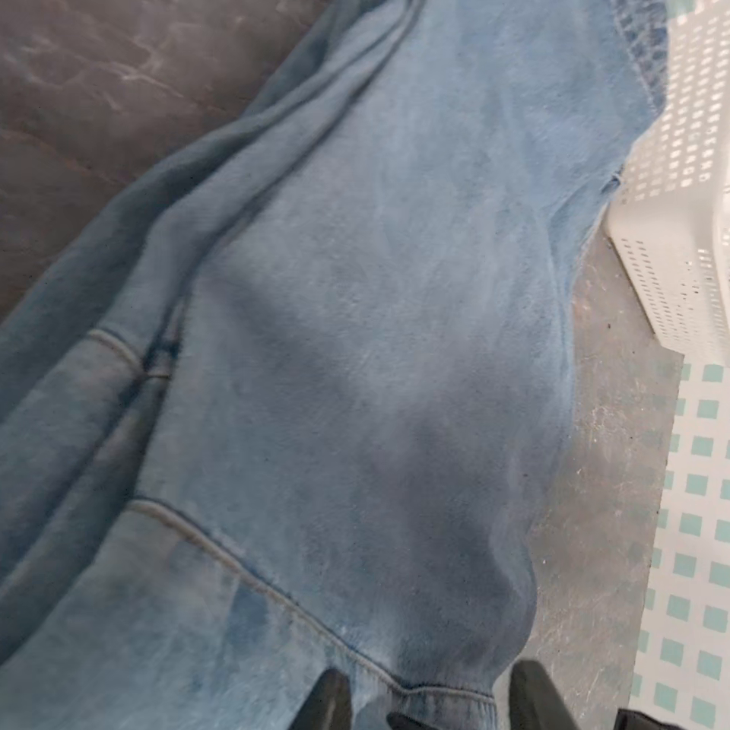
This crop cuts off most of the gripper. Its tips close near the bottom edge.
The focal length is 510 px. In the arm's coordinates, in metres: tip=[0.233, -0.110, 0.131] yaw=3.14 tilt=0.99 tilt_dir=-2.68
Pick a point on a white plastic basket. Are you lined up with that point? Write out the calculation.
White plastic basket: pixel (687, 212)
Going straight down, the gripper lands at: (214, 596)
Gap right in the image ≈ 0.400 m
Gap up in the image ≈ 0.172 m
Image right, in the arm's axes = (cos(yaw), sin(yaw)) = (cos(3.14), sin(3.14)) = (-1.000, 0.002)
Image up, in the arm's axes = (-sin(yaw), cos(yaw)) = (-0.002, -1.000)
Move = gap right × image right + gap up × image up = 0.400 × (-1.000, 0.002) + 0.172 × (-0.002, -1.000) = (-0.400, -0.171) m
Target = tip + move = (0.233, -0.110) + (-0.400, -0.171) = (-0.167, -0.281) m
Distance to move = √((-0.400)² + (-0.171)²) = 0.435 m
Lined up (within 0.02 m)? 0.435 ≥ 0.02, so no
